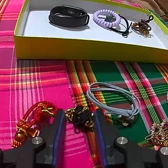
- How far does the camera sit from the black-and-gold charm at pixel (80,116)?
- 13 cm or so.
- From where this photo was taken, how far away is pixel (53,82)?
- 15 cm.
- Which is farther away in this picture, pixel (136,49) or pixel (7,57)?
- Farther: pixel (136,49)
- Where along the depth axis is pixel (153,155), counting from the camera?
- It's about 7 cm away.
